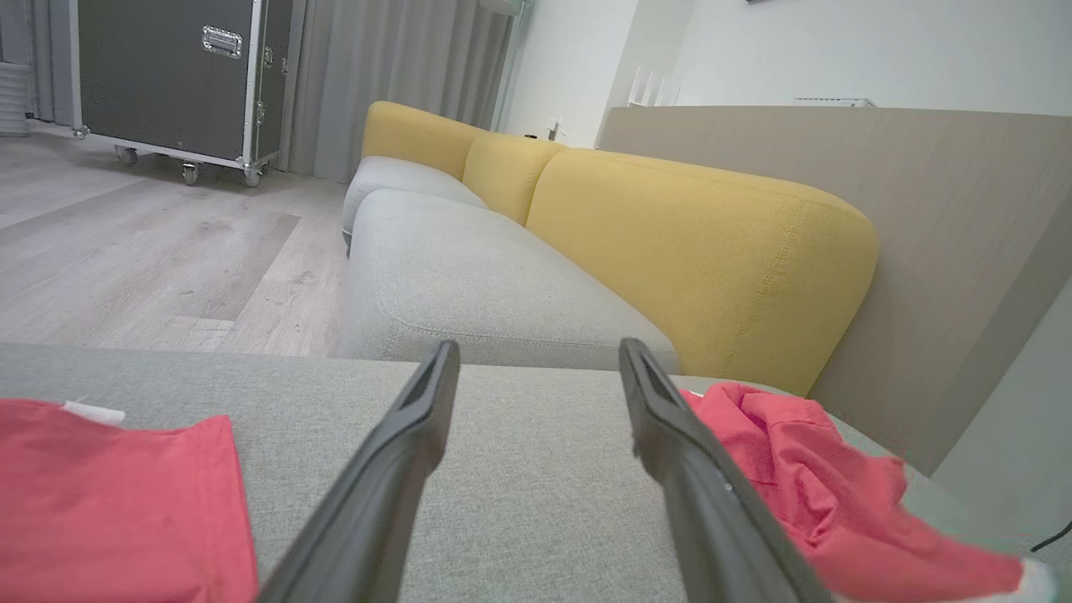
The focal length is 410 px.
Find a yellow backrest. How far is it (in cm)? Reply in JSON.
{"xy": [734, 252], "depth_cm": 74.2}
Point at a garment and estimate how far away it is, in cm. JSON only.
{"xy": [124, 522], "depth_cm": 15.9}
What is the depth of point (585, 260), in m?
1.187
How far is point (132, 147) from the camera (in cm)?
196.7
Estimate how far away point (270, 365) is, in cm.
32.8
